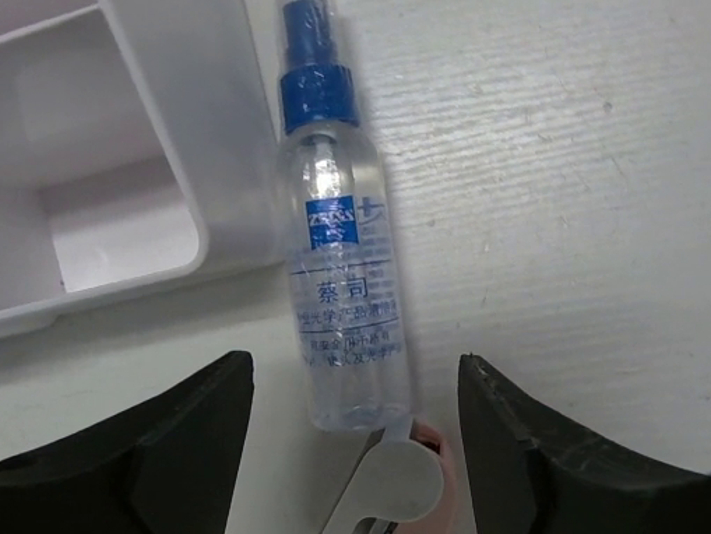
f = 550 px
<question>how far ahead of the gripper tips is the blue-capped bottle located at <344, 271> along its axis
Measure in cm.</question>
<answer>2.6 cm</answer>
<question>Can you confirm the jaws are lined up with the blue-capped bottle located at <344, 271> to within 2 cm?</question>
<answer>Yes</answer>
